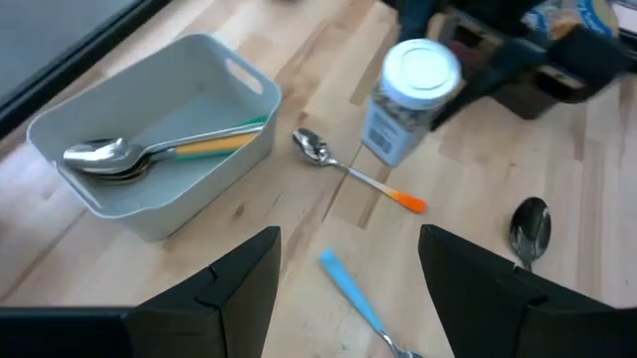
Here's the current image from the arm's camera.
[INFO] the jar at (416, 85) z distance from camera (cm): 19.3
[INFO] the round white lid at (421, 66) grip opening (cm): 4.7
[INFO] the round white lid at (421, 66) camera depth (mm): 198
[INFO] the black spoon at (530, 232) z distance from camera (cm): 33.7
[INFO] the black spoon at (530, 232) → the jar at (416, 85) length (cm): 24.4
